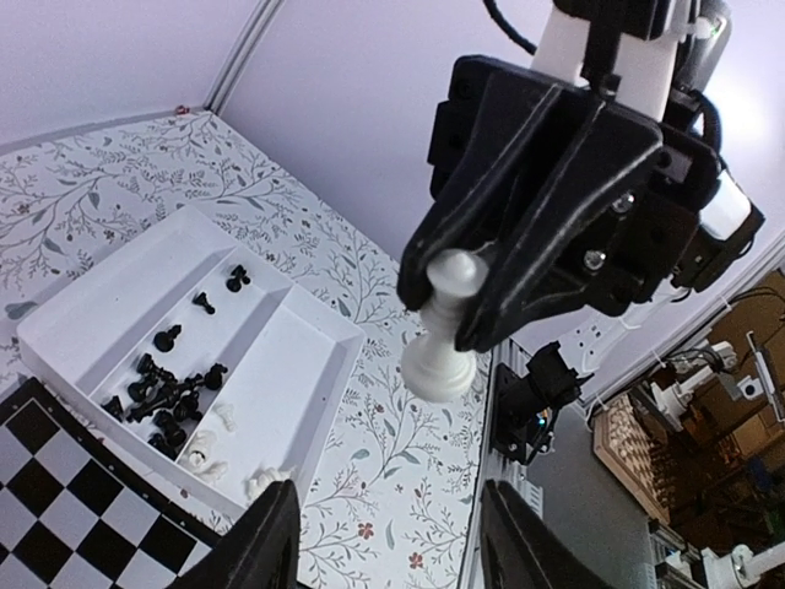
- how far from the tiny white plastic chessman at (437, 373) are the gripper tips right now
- 1.4 in
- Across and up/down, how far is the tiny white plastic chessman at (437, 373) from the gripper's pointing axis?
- 0.4 in right, then 1.3 in up
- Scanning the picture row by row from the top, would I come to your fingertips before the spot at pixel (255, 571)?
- yes
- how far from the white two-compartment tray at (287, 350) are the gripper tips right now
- 14.4 in
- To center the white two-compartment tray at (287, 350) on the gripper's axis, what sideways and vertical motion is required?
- 4.4 in left, then 6.4 in down
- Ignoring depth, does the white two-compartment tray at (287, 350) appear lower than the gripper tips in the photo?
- no
